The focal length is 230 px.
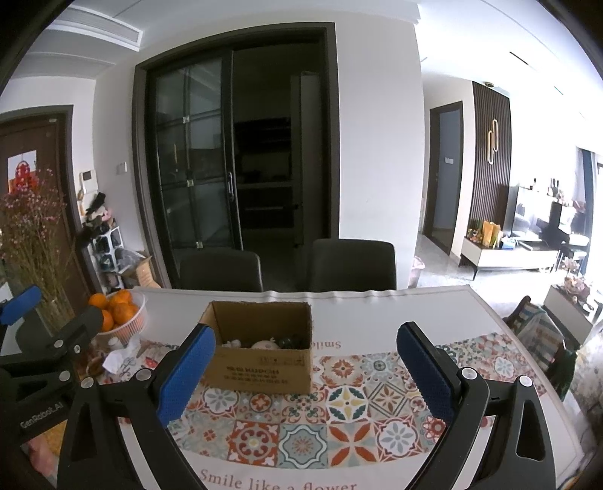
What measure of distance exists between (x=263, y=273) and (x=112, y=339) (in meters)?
1.938

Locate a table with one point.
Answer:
(377, 305)

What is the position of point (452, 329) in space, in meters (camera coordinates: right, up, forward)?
(0.448, -0.214, 0.581)

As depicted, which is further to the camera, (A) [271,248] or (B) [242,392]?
(A) [271,248]

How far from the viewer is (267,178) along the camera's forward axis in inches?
121.35

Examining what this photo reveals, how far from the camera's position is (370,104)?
121.0cm

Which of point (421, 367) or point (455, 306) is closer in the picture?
point (421, 367)

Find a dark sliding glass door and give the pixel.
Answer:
(195,162)

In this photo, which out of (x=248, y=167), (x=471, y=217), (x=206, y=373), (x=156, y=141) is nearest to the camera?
(x=206, y=373)

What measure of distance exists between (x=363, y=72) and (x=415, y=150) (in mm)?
635

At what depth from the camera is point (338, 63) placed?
1.085 metres

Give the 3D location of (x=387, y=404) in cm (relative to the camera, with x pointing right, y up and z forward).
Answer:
(17.5, -30.7, 40.1)

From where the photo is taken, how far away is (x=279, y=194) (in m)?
3.281

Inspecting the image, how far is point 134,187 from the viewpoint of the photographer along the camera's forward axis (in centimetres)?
143.8

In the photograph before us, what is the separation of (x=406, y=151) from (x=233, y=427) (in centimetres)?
165.7

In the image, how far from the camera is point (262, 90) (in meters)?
1.453

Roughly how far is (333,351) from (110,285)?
206.7cm

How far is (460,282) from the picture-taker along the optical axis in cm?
215.9

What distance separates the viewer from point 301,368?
1.287 feet
